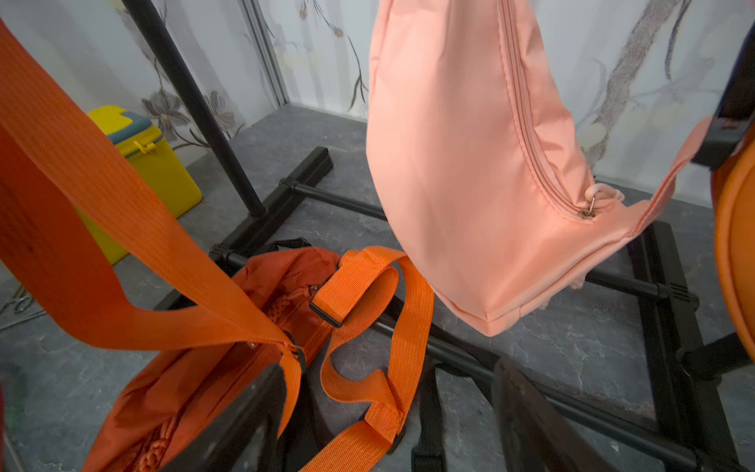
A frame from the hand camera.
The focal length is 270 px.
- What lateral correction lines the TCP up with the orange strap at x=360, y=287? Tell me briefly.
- From here, 25 millimetres to the left.
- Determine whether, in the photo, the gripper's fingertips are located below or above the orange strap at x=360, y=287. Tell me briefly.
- In the photo, the gripper's fingertips are below the orange strap at x=360, y=287.
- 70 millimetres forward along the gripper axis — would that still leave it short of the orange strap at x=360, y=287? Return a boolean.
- True
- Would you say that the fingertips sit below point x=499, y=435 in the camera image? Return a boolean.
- False.
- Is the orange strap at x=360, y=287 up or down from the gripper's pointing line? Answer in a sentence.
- Shift down.
